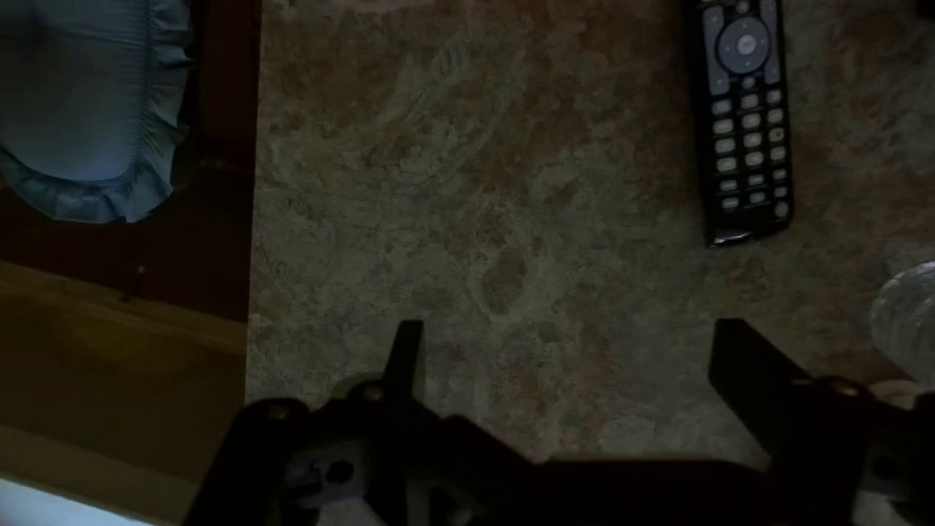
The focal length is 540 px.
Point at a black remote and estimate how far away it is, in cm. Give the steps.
Location: (746, 131)
Edge pixels: (695, 124), (788, 117)
Apparent span = sqrt((788 - 695)**2 + (124 - 117)**2) = 93 px
Real span ~ 4.6 cm
Distance from the camera = focal length * real span / apparent span = 540 * 4.6 / 93 = 26.7 cm
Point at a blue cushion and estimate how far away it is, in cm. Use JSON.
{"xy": [80, 109], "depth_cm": 50.9}
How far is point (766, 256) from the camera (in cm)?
30.9
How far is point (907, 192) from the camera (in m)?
0.283
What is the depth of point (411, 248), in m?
0.353
